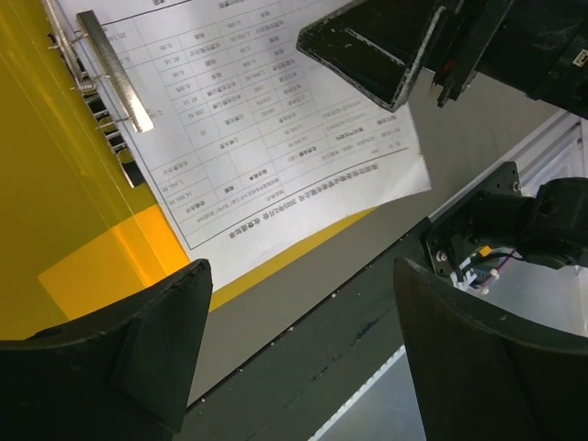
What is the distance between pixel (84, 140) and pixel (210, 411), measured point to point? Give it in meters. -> 0.229
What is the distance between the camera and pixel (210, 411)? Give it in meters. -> 0.295
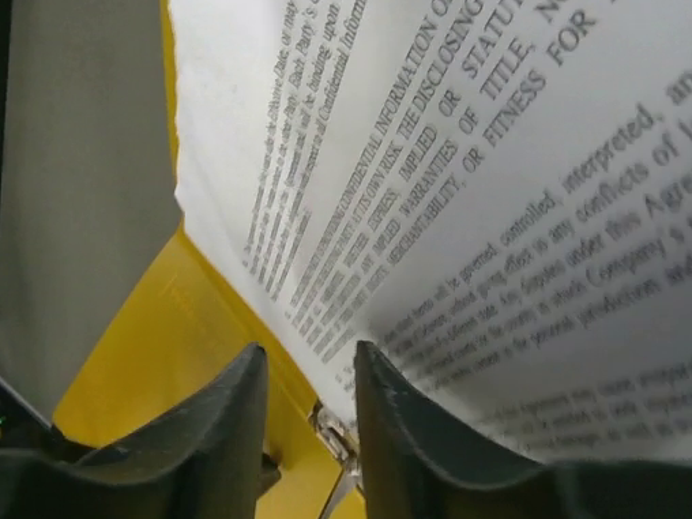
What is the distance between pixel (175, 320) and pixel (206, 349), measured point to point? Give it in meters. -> 0.025
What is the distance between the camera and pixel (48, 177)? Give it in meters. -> 0.317
